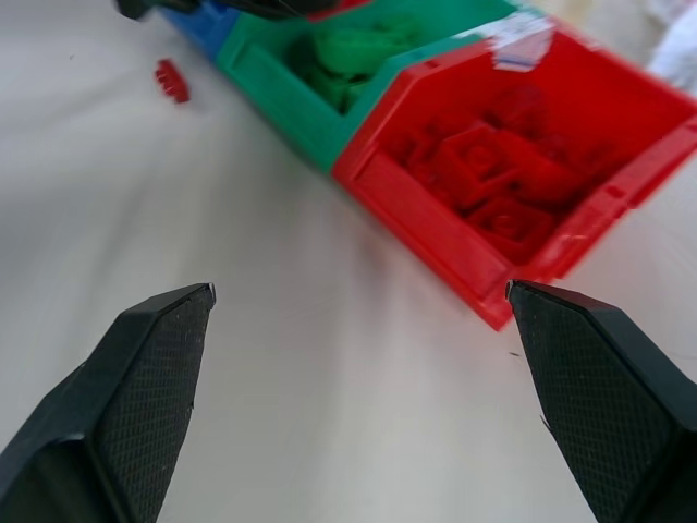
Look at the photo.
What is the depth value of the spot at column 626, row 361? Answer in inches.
2.5 inches

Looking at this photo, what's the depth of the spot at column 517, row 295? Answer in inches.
4.0 inches

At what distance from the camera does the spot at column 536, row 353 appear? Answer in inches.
3.6 inches

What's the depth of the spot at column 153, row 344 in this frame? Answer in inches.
2.7 inches

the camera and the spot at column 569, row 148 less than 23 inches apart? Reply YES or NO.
YES

